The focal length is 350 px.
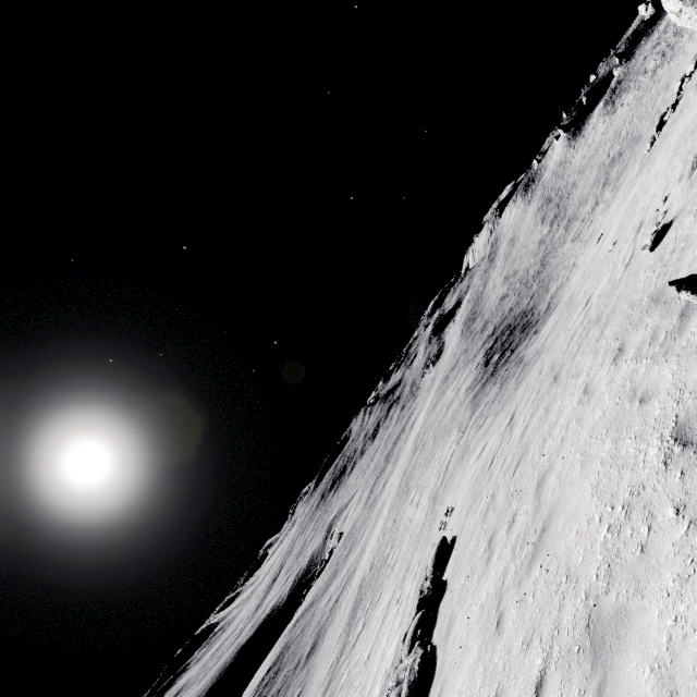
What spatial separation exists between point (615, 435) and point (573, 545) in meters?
1.69

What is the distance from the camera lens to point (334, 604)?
48781 millimetres

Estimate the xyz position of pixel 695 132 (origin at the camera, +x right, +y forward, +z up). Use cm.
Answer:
(1032, 1037, 643)

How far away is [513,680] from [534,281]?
51890 mm

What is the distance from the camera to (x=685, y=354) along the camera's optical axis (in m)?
4.30

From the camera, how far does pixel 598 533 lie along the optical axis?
166 inches

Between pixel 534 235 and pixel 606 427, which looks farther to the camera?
pixel 534 235

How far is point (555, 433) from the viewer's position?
782cm

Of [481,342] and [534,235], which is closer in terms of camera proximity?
[481,342]

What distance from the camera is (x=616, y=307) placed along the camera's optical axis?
866cm

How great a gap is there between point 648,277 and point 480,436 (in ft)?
44.6

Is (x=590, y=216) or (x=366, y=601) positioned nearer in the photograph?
(x=366, y=601)

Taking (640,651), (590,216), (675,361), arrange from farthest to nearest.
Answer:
(590,216)
(675,361)
(640,651)

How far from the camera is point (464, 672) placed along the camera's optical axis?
596 centimetres

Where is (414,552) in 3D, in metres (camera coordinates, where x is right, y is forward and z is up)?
(4.44, 23.48, -13.76)

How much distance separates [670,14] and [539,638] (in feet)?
47.2

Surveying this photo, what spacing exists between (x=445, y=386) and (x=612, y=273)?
48.5 metres

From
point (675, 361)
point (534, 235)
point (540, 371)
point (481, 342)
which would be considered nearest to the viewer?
point (675, 361)

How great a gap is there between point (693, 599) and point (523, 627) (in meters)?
3.01

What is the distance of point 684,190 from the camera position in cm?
836

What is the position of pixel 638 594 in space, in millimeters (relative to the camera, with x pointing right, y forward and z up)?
(2585, 3104, -2187)

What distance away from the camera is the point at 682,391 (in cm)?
398

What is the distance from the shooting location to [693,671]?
2.31m
